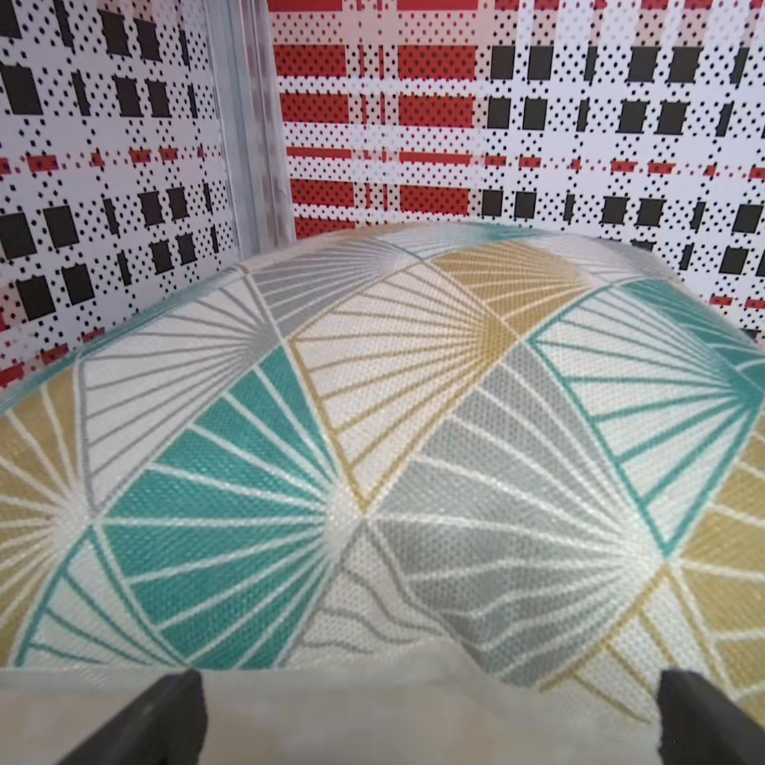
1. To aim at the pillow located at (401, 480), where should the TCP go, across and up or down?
left by 0.6 centimetres, up by 1.4 centimetres
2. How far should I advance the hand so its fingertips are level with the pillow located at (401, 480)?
4.9 centimetres
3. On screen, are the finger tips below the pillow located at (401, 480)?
yes
